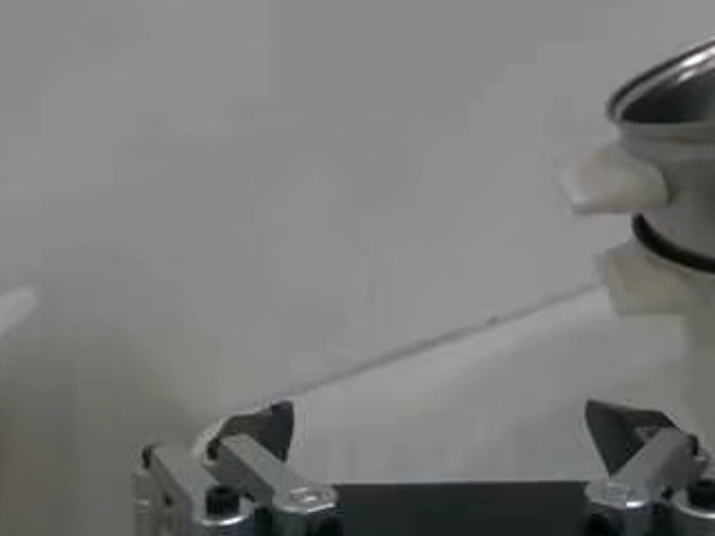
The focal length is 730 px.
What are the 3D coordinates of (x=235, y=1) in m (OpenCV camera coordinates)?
(-0.108, -0.238, 0.648)

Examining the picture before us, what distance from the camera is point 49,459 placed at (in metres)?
0.79

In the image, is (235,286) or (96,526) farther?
(96,526)

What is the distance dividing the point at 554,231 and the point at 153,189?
0.39 meters

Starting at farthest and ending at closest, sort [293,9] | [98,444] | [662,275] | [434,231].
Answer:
[98,444] > [434,231] > [293,9] > [662,275]

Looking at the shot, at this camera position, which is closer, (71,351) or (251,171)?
(251,171)

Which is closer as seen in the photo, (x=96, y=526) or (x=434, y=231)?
(x=434, y=231)

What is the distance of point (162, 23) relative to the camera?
0.66m

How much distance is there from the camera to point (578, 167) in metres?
0.40

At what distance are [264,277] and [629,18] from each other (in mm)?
421

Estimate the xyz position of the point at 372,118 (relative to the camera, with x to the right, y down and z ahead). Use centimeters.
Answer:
(1.5, -13.9, 67.5)

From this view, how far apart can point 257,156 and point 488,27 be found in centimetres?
24.3

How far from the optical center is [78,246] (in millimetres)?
721

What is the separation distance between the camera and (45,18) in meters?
0.66

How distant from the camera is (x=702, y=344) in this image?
1.245 feet

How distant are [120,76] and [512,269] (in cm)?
41.1

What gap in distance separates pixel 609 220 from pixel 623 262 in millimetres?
308

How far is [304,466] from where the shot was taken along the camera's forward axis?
610mm

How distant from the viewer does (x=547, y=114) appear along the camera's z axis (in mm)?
667

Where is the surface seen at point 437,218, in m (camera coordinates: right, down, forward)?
(0.078, -0.049, 0.701)

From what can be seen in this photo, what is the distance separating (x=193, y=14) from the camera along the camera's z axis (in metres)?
0.65

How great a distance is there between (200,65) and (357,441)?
363 mm

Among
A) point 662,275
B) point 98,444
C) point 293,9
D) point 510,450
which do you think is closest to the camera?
point 662,275
